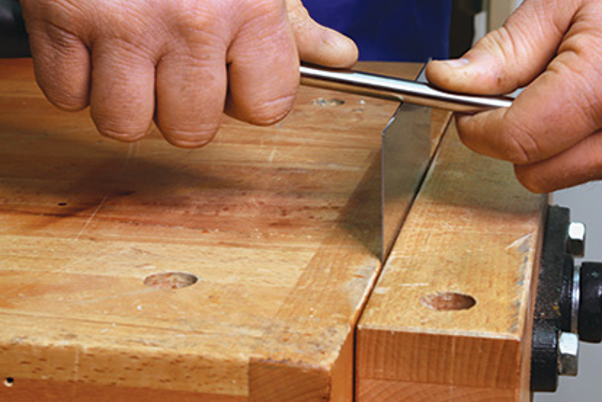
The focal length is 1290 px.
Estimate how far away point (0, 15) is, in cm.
49.0
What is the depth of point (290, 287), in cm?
41.2
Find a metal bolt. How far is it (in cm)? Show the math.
Position in the image: (567, 354)
Edges: (567, 332), (569, 375)
Apparent span = √((569 - 567)² + (375 - 332)²) = 43 px
True span ≈ 1.4 cm
Distance from the camera = focal length × true span / apparent span = 1290 × 1.4 / 43 = 42.0 cm
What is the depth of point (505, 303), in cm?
40.0
